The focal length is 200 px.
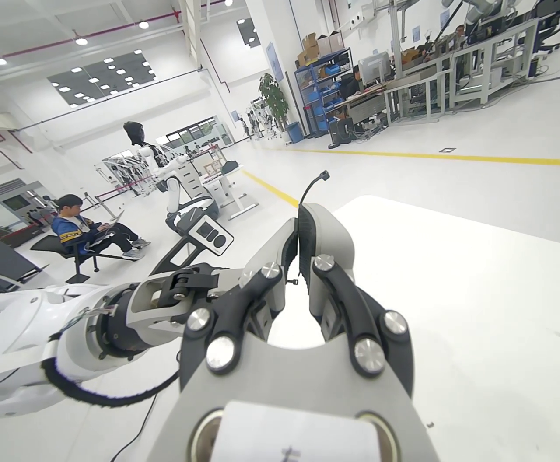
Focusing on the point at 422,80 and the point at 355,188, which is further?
the point at 422,80

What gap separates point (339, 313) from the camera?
0.241ft

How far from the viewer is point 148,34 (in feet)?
16.87

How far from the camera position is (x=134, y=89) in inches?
208.11

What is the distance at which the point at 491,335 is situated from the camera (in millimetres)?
275

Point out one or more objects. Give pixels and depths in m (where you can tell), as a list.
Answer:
- table (459, 285): 0.346 m
- zip tie (311, 186)

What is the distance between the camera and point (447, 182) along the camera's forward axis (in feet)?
5.83

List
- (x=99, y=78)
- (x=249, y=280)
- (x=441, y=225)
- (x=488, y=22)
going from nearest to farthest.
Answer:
(x=249, y=280), (x=441, y=225), (x=488, y=22), (x=99, y=78)

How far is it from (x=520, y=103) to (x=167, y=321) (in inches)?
164.37

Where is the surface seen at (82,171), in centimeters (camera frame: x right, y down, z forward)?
(-563.4, -118.2, 513.4)

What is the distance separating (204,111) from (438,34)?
234.86 inches

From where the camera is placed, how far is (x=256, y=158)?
5.25 m

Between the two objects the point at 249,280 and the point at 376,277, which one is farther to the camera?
the point at 376,277

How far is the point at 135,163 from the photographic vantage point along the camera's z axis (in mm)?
5046

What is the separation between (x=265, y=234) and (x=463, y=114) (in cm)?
344.9

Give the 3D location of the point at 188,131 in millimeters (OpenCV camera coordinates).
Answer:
(-3286, -2577, 5883)

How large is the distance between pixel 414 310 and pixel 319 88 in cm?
491.4

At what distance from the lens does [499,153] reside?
73.15 inches
